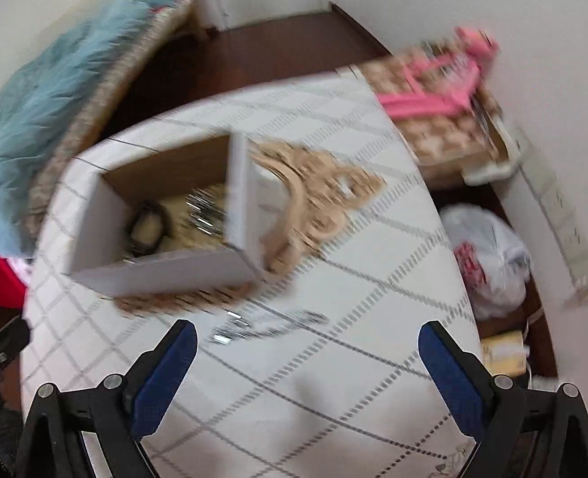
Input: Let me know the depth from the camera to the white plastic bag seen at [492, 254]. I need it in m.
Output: 0.466 meters
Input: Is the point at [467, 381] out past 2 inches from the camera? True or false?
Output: True
